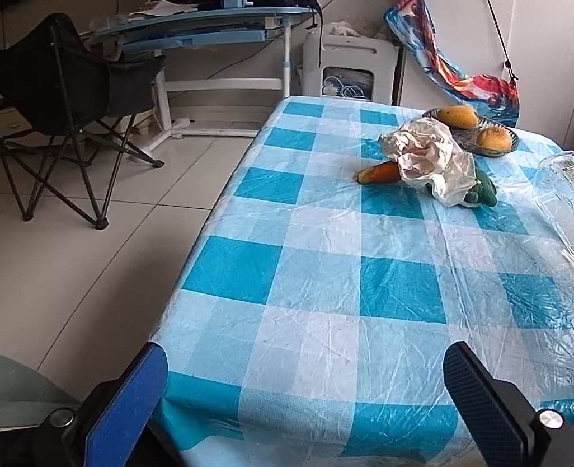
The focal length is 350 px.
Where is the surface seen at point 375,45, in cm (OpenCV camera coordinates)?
(31.8, -69.9, 111.3)

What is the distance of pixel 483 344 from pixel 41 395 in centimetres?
56.8

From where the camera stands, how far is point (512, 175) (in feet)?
1.167

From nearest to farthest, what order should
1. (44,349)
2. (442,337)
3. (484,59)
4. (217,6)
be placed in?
(442,337), (44,349), (217,6), (484,59)

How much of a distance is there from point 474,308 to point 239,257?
0.527ft

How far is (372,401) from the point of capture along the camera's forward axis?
148 mm

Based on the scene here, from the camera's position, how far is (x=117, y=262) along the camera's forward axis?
2.826 ft

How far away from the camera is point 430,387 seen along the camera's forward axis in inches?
5.98

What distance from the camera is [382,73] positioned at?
1.175m

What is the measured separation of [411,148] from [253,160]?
15.8 centimetres

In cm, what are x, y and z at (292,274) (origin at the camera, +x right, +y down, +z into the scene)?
(0.4, 2.6, 22.2)

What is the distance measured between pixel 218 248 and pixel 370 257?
0.106 meters

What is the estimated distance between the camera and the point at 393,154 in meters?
0.308

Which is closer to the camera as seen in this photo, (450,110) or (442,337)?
(442,337)

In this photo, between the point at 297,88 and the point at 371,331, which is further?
the point at 297,88

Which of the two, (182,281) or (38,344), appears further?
(38,344)

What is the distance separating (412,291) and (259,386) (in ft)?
0.373

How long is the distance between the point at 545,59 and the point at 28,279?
195.9 centimetres

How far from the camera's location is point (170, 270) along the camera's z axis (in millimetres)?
845

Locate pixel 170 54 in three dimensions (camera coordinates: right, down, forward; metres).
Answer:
(-0.566, -0.864, 1.434)

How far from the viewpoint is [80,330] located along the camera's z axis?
67.8cm

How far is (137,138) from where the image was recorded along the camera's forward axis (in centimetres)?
150.6

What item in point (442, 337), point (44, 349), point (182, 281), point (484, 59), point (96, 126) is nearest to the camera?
point (442, 337)
